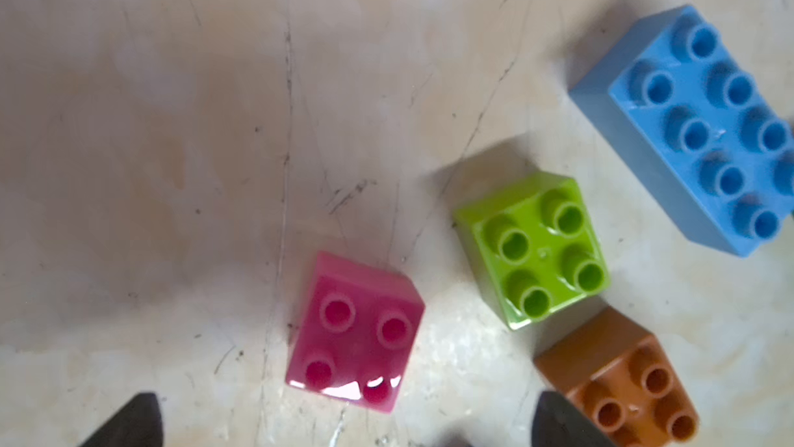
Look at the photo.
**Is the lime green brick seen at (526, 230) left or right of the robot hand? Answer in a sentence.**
To bring the tool in line with the lime green brick seen at (526, 230), nudge it right.

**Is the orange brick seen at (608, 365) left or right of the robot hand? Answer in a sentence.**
To bring the tool in line with the orange brick seen at (608, 365), nudge it right.

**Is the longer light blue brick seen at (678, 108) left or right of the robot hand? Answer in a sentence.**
To bring the tool in line with the longer light blue brick seen at (678, 108), nudge it right.

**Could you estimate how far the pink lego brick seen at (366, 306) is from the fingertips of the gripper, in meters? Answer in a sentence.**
Measured at the fingertips, my distance to the pink lego brick seen at (366, 306) is 0.029 meters.

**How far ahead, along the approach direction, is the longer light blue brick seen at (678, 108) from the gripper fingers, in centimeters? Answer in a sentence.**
Looking down the gripper's axis, the fingertips are behind the longer light blue brick seen at (678, 108) by 5.2 centimeters.

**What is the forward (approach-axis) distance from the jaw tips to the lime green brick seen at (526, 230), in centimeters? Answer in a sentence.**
The lime green brick seen at (526, 230) lies ahead of the gripper tips, along the gripper axis, by 3.8 centimeters.

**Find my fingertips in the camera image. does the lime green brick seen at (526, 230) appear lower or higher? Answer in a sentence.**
The lime green brick seen at (526, 230) is higher in the camera image.

